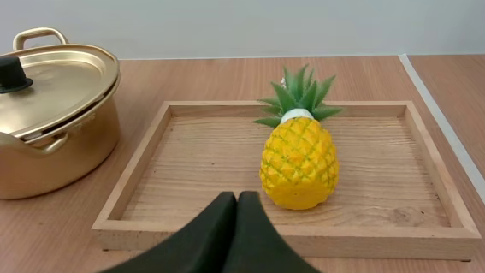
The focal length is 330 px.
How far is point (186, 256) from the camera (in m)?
0.067
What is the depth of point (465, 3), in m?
0.425
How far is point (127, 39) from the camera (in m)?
0.475
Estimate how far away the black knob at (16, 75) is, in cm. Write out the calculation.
Actual size ≈ 2.9 cm
Edges: (16, 56), (16, 91)
Size in pixels = 91 - 56 = 35 px
Distance = focal length · actual size / size in pixels = 330 · 2.9 / 35 = 27.3 cm
